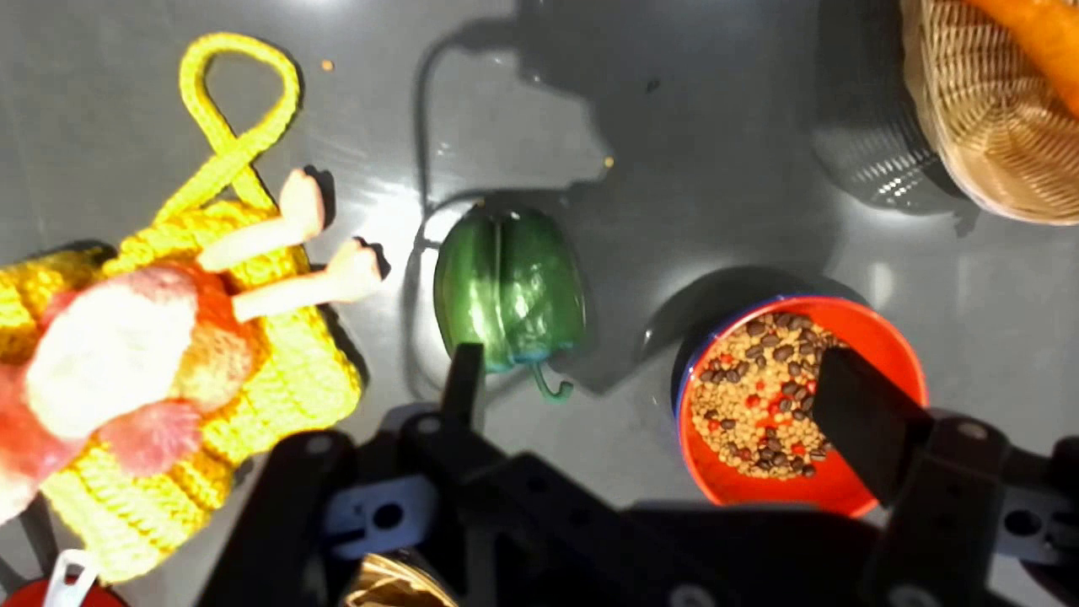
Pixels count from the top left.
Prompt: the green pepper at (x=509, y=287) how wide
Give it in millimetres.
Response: 73 millimetres

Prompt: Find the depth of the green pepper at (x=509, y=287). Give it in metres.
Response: 0.284 metres

